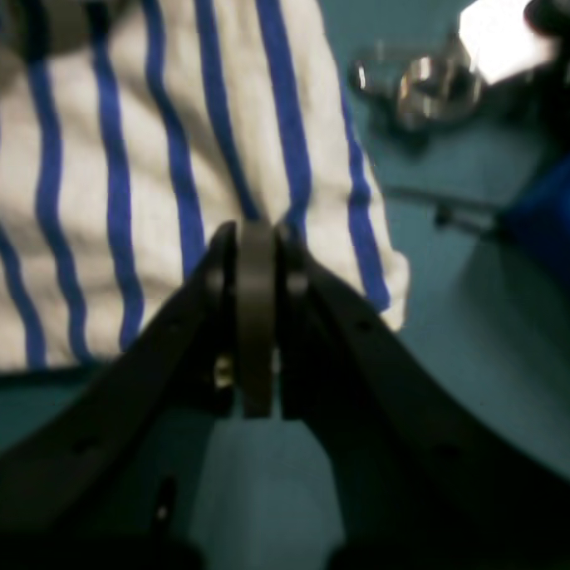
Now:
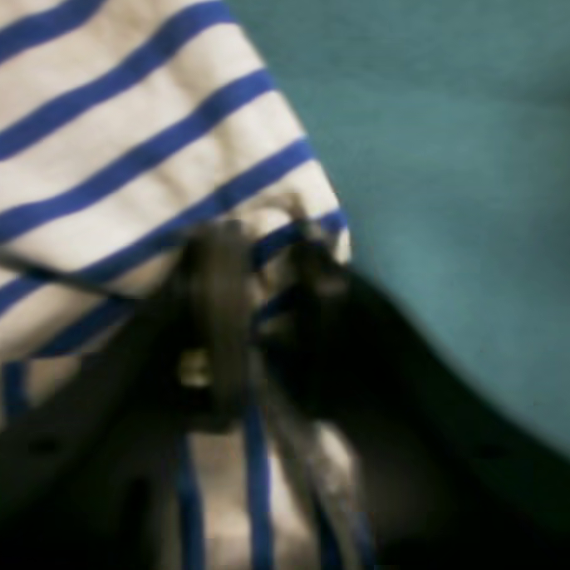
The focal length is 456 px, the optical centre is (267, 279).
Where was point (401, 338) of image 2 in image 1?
on the gripper
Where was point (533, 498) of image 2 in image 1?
on the gripper
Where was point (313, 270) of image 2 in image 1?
on the gripper
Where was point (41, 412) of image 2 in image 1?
on the gripper
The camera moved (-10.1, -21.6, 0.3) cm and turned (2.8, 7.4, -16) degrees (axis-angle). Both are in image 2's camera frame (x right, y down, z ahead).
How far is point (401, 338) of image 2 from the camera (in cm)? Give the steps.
In image 1: it moves with the camera, so can't triangulate
Estimated depth ≈ 7.6 cm
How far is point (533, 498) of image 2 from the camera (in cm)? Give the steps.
In image 1: it moves with the camera, so can't triangulate
Estimated depth ≈ 4.8 cm
